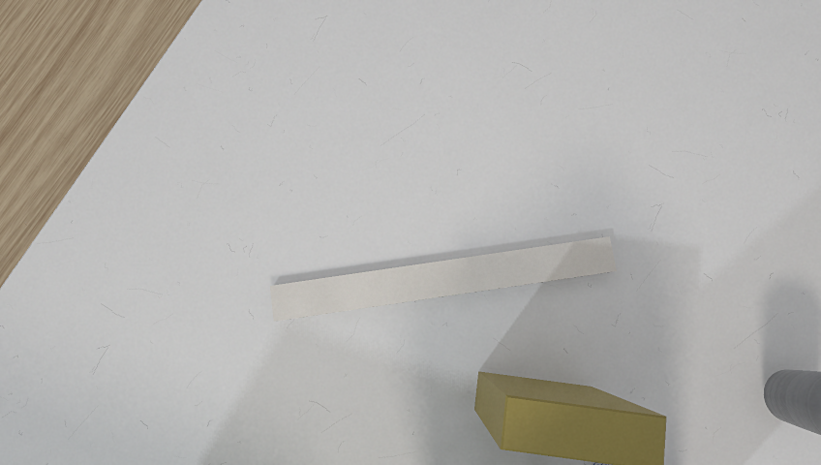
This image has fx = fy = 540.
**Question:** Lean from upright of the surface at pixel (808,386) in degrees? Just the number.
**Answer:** 2

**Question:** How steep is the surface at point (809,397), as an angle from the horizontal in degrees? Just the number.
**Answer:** 88

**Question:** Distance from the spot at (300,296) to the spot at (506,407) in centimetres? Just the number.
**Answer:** 14

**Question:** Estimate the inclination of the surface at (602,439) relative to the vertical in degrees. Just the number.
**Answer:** 90

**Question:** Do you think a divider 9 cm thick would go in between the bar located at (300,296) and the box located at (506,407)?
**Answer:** No.

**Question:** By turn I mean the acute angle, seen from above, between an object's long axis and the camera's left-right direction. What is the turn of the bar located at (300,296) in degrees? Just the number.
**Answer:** 8

